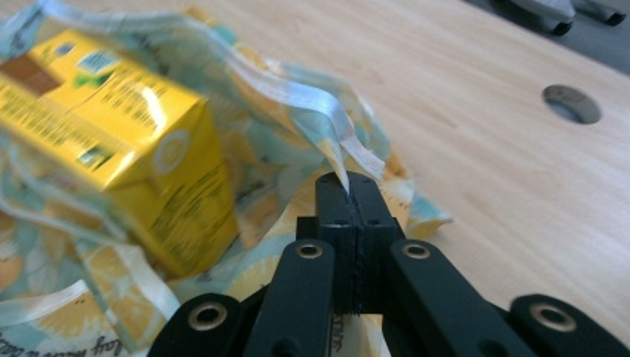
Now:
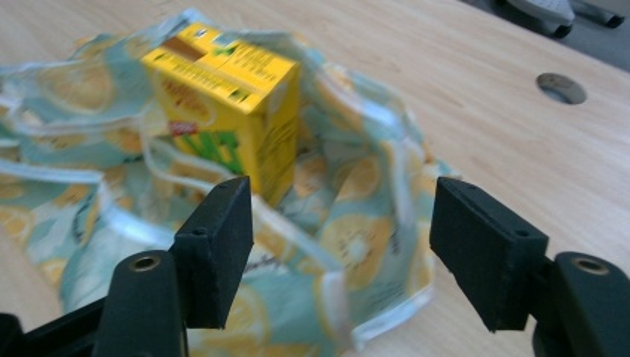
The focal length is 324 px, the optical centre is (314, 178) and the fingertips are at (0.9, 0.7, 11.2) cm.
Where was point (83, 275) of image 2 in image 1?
out of view
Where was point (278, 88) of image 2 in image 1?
[167, 140]
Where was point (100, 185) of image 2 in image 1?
out of view
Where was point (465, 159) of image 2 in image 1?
[458, 197]
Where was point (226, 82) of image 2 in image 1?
[81, 133]
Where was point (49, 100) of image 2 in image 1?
out of view
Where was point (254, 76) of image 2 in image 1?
[129, 122]
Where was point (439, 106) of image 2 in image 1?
[427, 126]
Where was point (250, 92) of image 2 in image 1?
[115, 151]
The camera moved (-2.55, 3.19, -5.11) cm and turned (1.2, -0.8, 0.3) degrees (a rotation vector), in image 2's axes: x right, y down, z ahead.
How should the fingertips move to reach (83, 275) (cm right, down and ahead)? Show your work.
Same point in image 1: out of view, so can't triangulate
Depth by eye ≈ 17.3 cm
Right of the camera = (x - centre x) × depth / focal length = (83 - 314) × 17.3 / 324 = -12.3 cm
Down from the camera = (y - centre y) × depth / focal length = (275 - 178) × 17.3 / 324 = 5.2 cm
Offset = (right, down, depth) - fingertips = (-12.3, 5.2, 17.3) - (0.9, 0.7, 11.2) = (-13.2, 4.5, 6.1) cm
Is that point where the fingertips would close? no
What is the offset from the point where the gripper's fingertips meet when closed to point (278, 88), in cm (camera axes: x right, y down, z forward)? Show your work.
Same point in image 1: (167, 140)
Lens distortion: small
With the camera's turn undone = (167, 140) rotated by (-1.2, 0.8, -0.3) degrees = (173, 148)
Parallax in x = 173 - 278 = -105 px
Pixels from centre = 173 - 314 = -141 px
Depth = (focal length × move right - pixels from centre × move ahead) / parallax = (324 × (-2.55) - (-141) × (-5.11)) / (-105) = (-826.2 - 720.51) / (-105) = -1546.71 / (-105) = 14.7 cm
Right of the camera = (x - centre x) × depth / focal length = (278 - 314) × 14.7 / 324 = -1.6 cm
Down from the camera = (y - centre y) × depth / focal length = (88 - 178) × 14.7 / 324 = -4.1 cm
Offset = (right, down, depth) - fingertips = (-1.6, -4.1, 14.7) - (0.9, 0.7, 11.2) = (-2.5, -4.8, 3.5) cm
Is that point where the fingertips would close? no
